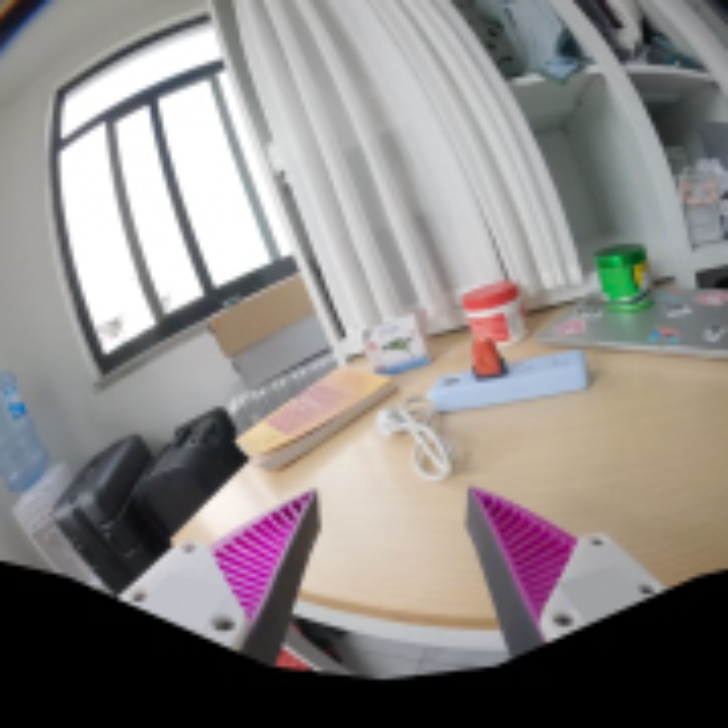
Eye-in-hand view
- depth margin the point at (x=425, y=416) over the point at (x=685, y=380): 17.1cm
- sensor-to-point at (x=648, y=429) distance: 22.7cm
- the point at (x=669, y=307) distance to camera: 35.6cm
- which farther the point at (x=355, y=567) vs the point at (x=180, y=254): the point at (x=180, y=254)
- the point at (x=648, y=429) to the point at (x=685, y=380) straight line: 9.1cm
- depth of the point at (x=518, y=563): 8.8cm
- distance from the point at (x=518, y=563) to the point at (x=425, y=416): 32.9cm
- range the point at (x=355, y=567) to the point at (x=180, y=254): 138.7cm
